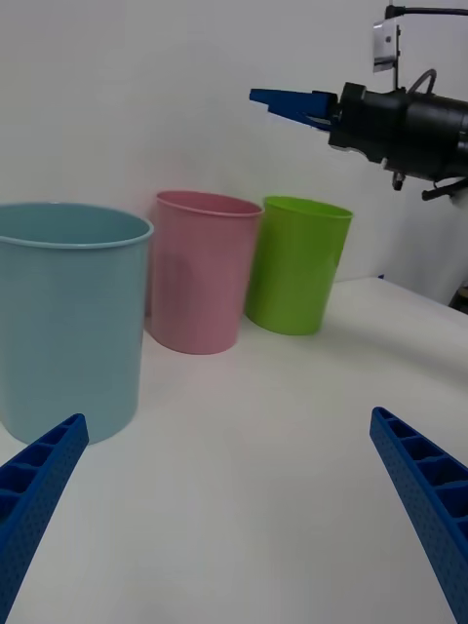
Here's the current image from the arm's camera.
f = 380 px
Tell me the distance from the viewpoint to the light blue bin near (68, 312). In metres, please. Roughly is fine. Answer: Maybe 0.30m.
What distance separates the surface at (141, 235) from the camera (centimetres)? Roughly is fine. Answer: Looks like 36cm.
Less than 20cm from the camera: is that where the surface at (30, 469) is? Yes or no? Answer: yes
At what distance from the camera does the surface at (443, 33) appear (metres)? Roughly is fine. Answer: Roughly 0.78m from the viewpoint.
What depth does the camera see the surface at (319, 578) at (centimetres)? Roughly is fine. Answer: The depth is 30cm.
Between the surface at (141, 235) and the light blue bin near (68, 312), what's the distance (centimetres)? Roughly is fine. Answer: Roughly 10cm in a straight line.
